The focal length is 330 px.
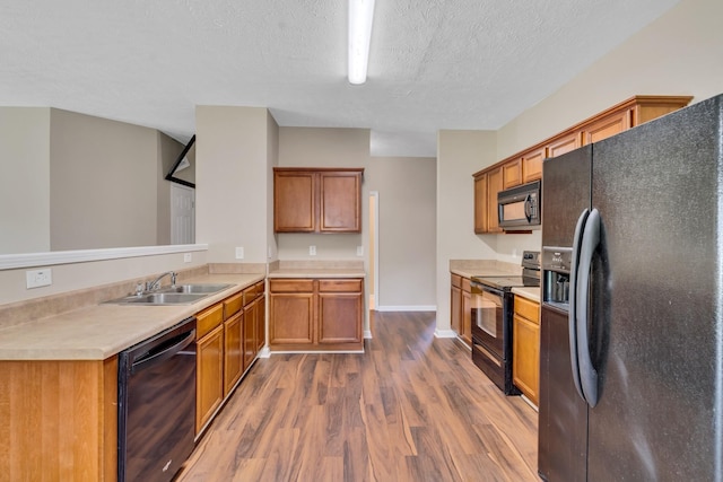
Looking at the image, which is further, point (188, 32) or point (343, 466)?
point (188, 32)

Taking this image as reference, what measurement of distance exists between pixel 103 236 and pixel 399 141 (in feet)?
13.6

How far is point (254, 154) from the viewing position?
141 inches

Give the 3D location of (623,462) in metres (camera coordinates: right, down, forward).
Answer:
(0.93, 0.79, 1.16)

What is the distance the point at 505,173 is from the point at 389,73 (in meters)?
1.63

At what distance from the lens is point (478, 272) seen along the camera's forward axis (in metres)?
3.85

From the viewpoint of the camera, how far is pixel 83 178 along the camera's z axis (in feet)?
12.7

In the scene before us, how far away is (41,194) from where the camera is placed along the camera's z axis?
3.55 metres

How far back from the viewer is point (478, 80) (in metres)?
2.98

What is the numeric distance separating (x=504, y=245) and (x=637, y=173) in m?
3.13

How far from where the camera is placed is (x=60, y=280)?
1.81 m

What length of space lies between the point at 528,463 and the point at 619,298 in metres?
1.37

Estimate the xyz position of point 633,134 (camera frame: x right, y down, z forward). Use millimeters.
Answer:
(961, -376, 1150)

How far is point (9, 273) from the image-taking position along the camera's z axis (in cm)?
154

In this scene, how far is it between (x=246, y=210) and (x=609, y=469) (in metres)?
3.46

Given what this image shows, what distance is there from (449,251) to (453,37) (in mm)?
2598

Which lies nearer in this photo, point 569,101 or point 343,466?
point 343,466

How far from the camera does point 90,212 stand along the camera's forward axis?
393 centimetres

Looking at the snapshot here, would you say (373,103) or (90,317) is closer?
(90,317)

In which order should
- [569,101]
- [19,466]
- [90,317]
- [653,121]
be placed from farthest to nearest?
[569,101] > [90,317] > [19,466] > [653,121]

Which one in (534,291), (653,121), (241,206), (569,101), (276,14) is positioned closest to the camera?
(653,121)

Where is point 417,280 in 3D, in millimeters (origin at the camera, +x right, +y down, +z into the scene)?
(999, 706, 5809)

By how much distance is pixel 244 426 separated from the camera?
2.30 metres
